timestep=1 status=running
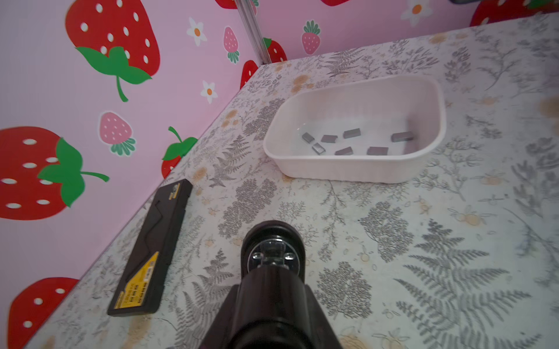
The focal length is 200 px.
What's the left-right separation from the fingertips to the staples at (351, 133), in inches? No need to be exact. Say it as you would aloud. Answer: right by six inches
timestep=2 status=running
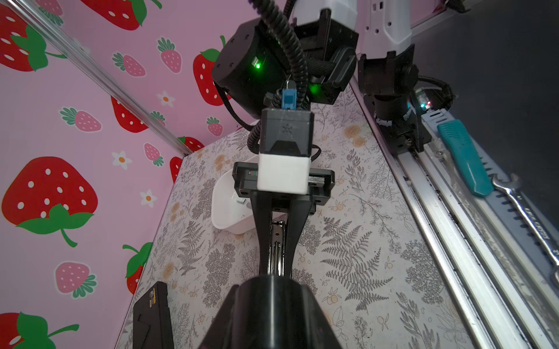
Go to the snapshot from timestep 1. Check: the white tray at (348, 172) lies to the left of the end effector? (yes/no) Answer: no
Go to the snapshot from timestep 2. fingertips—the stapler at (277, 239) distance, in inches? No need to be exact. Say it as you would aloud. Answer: four inches
